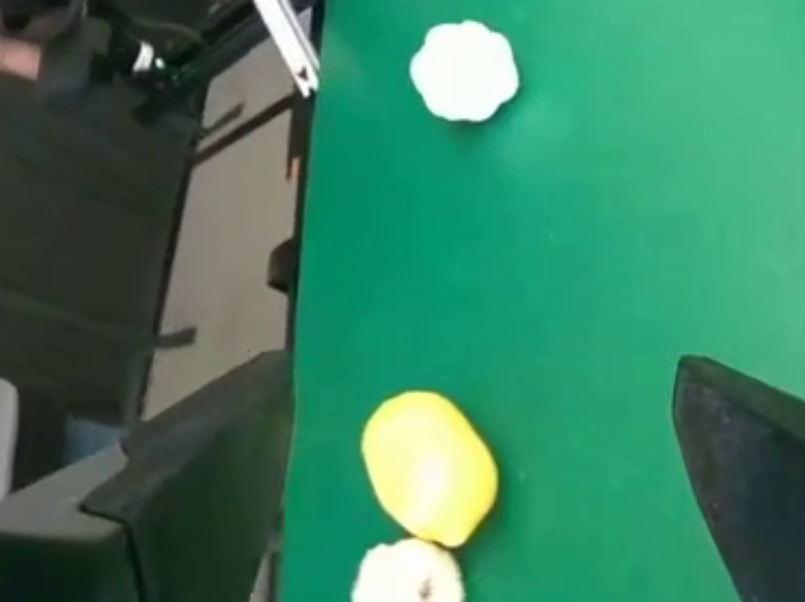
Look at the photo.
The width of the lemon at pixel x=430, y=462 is 7 cm.
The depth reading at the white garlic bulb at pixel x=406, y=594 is 29 cm.
